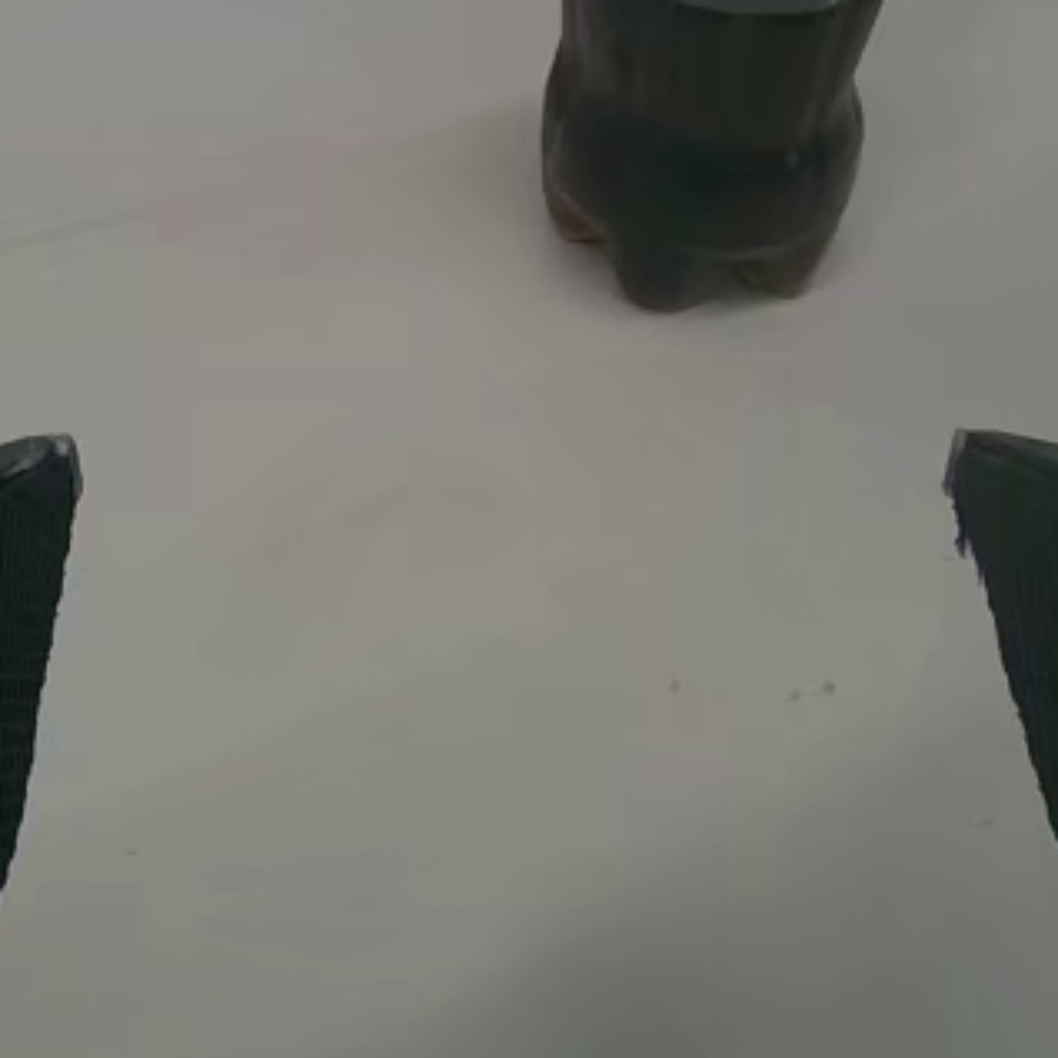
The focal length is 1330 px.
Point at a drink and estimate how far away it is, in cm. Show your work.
Pixel: (700, 121)
Edge pixels: (551, 78), (862, 118)
Size in the image = √((862 - 551)² + (118 - 78)²) = 314 px
Actual size ≈ 5.9 cm
Distance = focal length × actual size / size in the image = 1330 × 5.9 / 314 = 25.0 cm
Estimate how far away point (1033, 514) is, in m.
0.091
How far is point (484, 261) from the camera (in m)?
0.266
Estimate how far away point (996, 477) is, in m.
0.097
